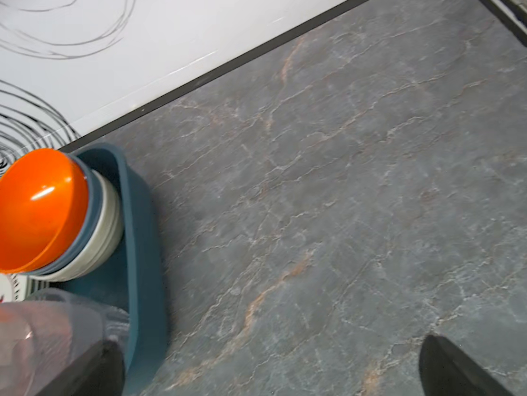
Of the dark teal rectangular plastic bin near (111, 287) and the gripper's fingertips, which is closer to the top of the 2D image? The dark teal rectangular plastic bin near (111, 287)
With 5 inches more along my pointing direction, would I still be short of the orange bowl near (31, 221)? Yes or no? Yes
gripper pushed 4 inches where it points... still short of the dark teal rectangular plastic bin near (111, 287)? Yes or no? Yes
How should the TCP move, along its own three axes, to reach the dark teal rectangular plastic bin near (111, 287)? Left 6.8 inches, then down 7.1 inches, then forward 8.0 inches
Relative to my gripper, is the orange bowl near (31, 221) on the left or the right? Left
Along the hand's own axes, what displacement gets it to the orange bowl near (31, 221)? Left 9.4 inches, then down 4.0 inches, then forward 8.3 inches
